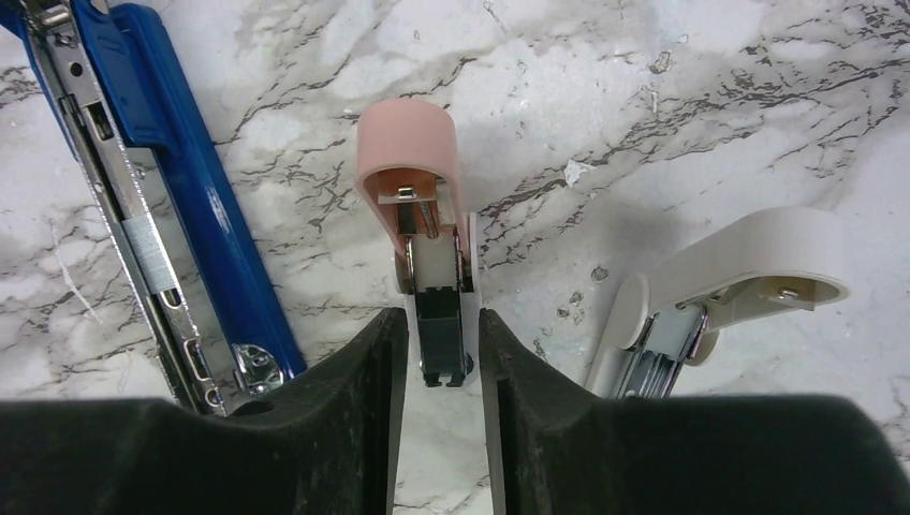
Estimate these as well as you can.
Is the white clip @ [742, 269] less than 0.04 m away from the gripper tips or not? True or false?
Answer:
false
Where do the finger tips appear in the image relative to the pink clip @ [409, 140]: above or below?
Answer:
below
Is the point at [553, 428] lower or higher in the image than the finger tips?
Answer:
lower
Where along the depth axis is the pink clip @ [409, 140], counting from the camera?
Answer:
about 0.093 m
